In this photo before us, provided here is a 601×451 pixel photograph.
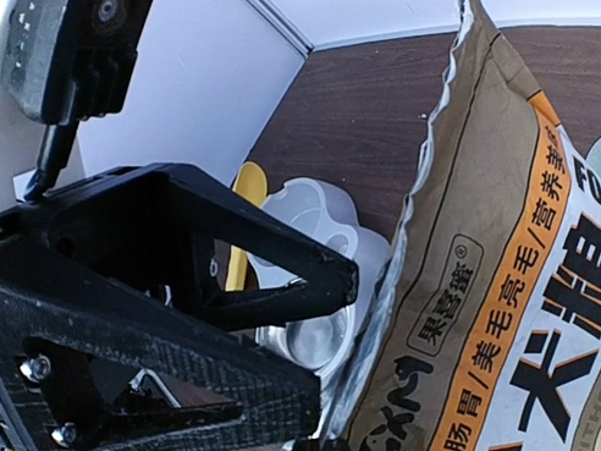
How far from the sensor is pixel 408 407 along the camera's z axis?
11.6 cm

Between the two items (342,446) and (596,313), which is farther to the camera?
(596,313)

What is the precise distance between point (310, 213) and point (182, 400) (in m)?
0.35

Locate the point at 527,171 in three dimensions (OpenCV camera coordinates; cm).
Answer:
(8.2, -2.0, 13.5)

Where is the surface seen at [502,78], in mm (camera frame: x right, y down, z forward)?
(77, -57, 140)

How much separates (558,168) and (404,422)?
11.1 centimetres

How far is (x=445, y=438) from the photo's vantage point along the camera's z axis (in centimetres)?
11.7

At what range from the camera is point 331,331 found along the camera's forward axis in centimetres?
44.1

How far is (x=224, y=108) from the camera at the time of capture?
0.80 meters

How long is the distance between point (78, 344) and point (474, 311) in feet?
0.38

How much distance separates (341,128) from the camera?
0.64 m

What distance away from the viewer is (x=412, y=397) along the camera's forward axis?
0.12 m

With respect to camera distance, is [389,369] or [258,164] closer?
[389,369]

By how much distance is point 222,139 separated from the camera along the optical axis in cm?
80.7

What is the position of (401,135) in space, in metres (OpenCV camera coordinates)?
(0.136, -0.123, 0.545)

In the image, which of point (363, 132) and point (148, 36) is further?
point (148, 36)

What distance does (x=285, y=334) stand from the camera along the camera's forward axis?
46.6 centimetres

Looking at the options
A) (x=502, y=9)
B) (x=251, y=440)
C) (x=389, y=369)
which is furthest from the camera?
(x=502, y=9)

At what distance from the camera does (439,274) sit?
0.409 ft

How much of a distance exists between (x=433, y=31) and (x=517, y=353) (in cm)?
61.7

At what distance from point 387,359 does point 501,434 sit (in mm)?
58

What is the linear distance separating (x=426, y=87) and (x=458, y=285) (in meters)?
0.50

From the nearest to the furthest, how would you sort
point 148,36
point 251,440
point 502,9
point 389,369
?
point 251,440 < point 389,369 < point 502,9 < point 148,36
